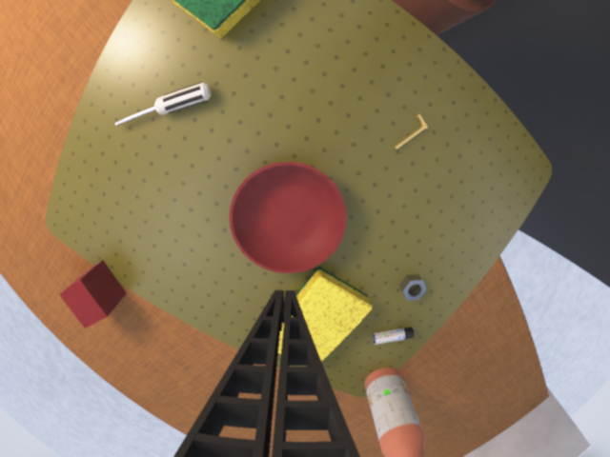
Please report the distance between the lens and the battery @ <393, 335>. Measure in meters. 0.332 meters, roughly.
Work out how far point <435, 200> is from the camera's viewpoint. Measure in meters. Its depth is about 0.290 meters.
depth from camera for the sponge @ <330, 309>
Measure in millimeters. Looks like 298 millimeters.
